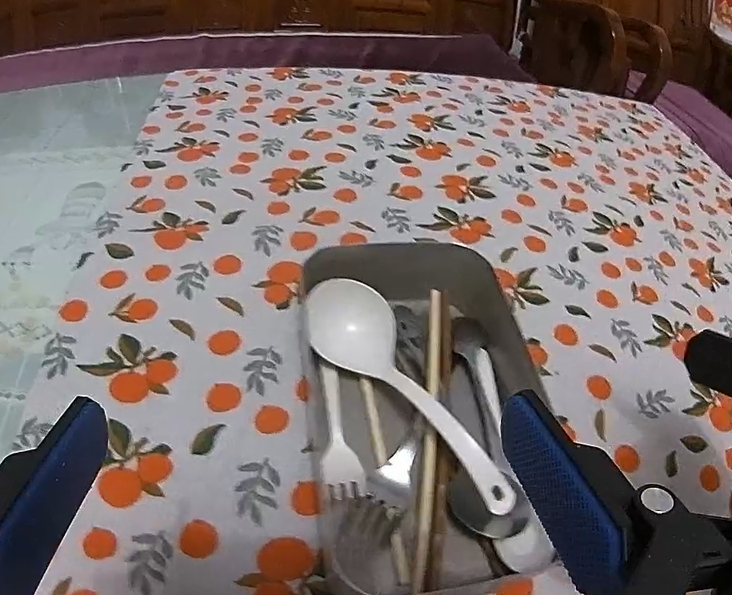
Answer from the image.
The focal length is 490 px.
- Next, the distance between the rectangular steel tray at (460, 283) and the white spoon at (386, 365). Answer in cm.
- 8.4 cm
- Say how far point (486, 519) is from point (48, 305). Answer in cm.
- 32.9 cm
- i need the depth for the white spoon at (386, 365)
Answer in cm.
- 28.9 cm
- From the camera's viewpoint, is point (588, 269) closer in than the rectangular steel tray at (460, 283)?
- No
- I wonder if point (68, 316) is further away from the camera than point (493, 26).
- No
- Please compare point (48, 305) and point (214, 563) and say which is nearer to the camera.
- Point (214, 563)
